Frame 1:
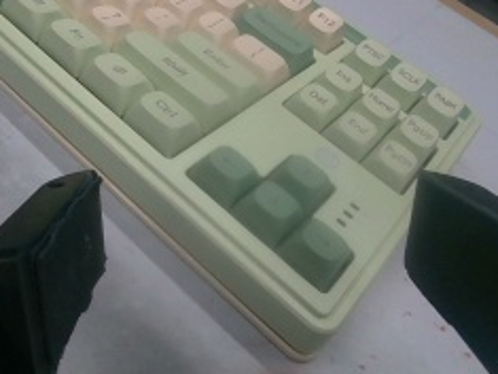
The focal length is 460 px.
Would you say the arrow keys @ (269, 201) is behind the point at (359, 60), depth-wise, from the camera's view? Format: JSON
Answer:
{"result": false}
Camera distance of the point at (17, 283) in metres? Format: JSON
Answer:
{"result_m": 0.063}
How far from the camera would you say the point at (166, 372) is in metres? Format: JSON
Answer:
{"result_m": 0.129}
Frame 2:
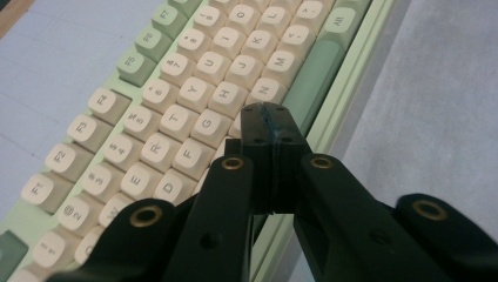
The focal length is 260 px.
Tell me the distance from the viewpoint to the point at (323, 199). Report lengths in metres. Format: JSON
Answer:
{"result_m": 0.065}
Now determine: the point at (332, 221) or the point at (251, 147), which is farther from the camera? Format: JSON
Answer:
{"result": "point at (251, 147)"}
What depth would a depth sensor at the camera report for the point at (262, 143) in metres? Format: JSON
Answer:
{"result_m": 0.091}
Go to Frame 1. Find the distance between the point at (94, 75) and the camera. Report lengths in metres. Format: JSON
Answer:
{"result_m": 0.157}
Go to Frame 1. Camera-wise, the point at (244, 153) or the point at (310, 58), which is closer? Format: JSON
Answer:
{"result": "point at (244, 153)"}
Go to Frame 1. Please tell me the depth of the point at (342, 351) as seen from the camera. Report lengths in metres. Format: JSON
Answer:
{"result_m": 0.153}
